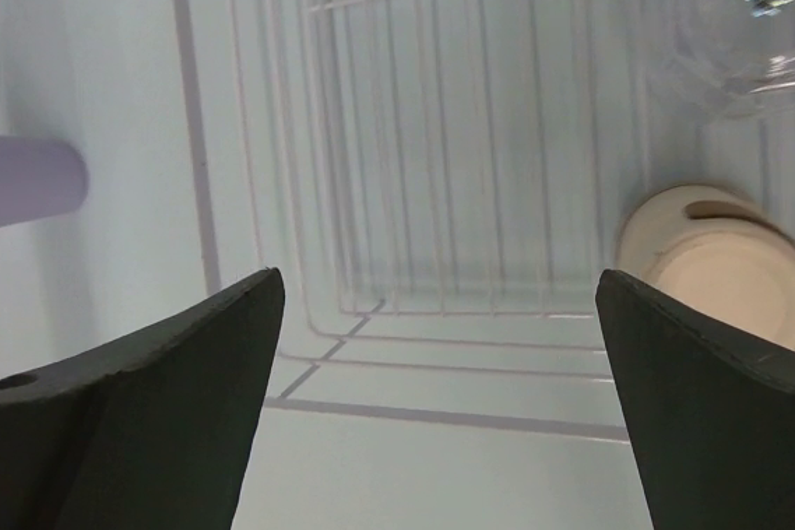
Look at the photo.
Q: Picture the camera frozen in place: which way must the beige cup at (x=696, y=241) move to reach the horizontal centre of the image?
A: Left.
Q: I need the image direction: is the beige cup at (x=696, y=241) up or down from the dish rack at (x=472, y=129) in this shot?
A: Down.
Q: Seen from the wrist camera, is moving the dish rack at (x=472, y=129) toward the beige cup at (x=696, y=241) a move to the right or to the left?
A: Right.
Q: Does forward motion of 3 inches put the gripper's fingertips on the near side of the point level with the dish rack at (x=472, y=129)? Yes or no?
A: Yes.
